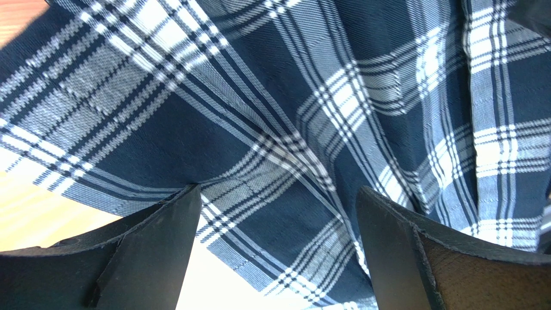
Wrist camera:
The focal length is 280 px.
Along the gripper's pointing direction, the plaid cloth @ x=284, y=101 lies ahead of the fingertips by 4.5 centimeters.
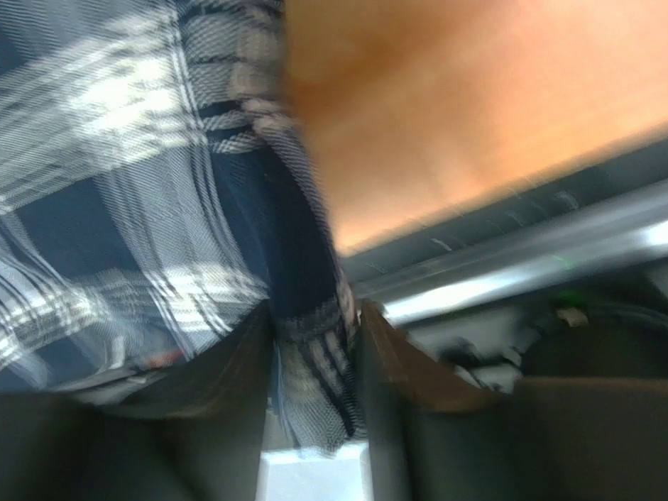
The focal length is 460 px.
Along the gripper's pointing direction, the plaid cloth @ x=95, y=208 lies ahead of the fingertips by 6.6 centimeters.
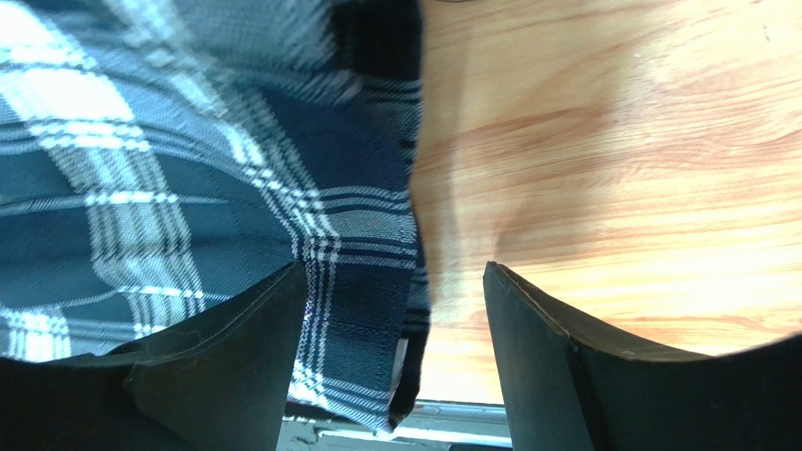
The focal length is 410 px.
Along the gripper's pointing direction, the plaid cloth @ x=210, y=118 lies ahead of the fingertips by 3.4 centimeters.
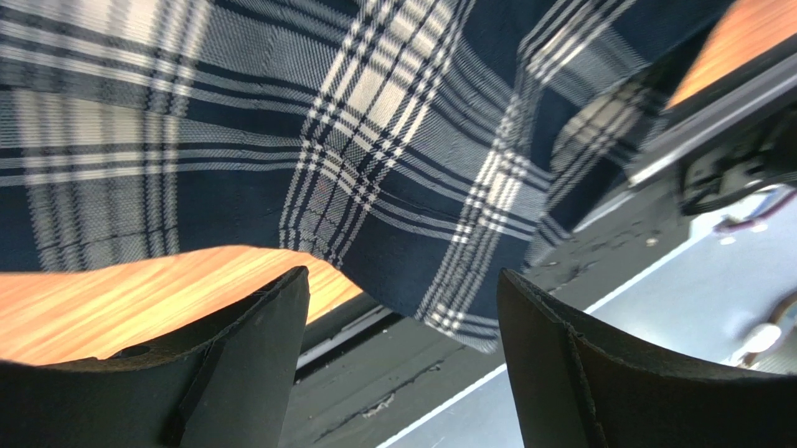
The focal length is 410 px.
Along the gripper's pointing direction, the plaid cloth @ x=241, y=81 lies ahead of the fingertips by 6.0 centimeters.
